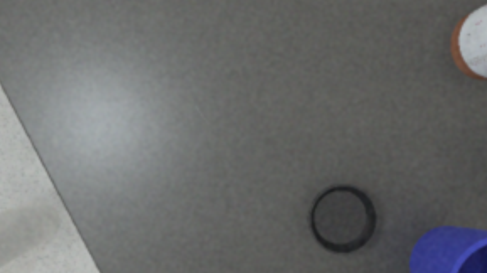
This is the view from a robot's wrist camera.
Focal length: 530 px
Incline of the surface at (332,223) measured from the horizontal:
0°
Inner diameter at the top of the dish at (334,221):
4.9 cm
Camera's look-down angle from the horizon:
87°
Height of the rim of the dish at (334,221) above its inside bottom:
1.0 cm
